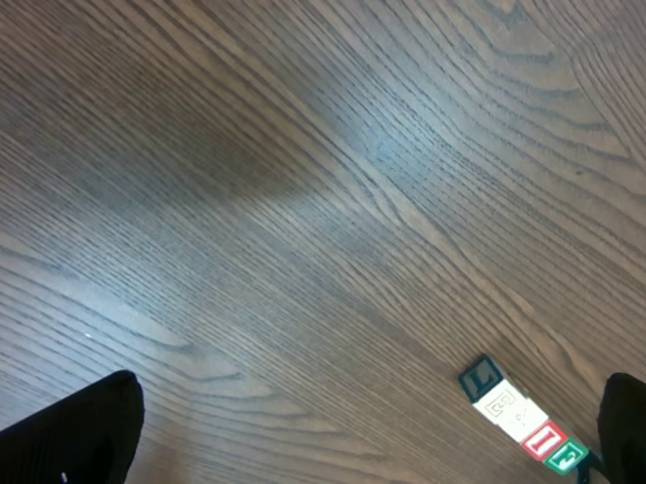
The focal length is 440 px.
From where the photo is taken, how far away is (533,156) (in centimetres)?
26.8

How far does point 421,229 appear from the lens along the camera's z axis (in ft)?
0.91

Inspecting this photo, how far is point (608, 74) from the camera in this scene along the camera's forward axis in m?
0.25

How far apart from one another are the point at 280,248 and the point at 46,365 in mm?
162

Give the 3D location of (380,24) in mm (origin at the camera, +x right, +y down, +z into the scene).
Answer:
(31, -117, 234)

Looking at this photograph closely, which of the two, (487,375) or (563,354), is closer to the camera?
(487,375)

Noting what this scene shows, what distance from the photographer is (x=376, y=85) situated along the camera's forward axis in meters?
0.24

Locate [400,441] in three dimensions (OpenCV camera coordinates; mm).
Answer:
(62, 158, 340)

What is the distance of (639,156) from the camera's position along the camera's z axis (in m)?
0.28

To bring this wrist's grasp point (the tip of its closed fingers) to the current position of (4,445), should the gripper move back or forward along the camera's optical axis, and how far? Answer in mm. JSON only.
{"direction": "back", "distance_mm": 28}

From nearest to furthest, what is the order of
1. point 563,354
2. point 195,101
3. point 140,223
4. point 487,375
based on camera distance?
point 195,101, point 140,223, point 487,375, point 563,354

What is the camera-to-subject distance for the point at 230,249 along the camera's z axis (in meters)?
0.27

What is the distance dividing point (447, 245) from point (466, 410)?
0.14m

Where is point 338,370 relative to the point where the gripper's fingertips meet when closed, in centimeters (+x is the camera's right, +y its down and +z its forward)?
(0.3, 5.7, 21.5)

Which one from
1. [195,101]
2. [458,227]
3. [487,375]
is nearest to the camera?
[195,101]

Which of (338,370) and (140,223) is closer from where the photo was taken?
(140,223)

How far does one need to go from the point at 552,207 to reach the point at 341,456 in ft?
0.80

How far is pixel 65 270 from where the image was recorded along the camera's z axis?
265mm

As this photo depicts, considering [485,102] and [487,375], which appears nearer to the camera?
[485,102]

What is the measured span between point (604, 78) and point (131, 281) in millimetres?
315

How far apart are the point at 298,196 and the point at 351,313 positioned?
0.09 metres

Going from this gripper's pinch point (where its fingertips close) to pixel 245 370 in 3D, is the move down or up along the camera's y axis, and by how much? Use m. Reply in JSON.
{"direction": "down", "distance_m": 0.053}

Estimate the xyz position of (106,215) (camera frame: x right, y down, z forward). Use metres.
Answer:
(-0.120, -0.015, 0.256)

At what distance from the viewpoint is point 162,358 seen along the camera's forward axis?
0.29 meters

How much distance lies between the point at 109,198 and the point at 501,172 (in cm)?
23.2

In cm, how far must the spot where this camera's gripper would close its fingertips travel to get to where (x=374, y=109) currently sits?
19.0

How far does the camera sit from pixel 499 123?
0.26m
